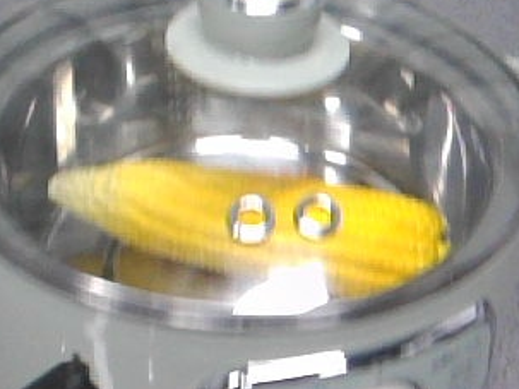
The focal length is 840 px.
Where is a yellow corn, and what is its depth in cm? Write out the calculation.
Pixel: (172, 208)
Endpoints: (237, 277), (256, 174)
Apparent size = √((256 - 237)² + (277 - 174)²) = 105 px
Actual size ≈ 4.6 cm
Distance from the camera = focal length × actual size / apparent size = 840 × 4.6 / 105 = 36.8 cm
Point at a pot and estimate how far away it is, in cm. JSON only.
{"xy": [269, 383], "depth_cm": 26.7}
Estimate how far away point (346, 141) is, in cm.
41.6
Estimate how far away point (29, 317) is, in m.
0.275
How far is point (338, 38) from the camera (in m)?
0.325
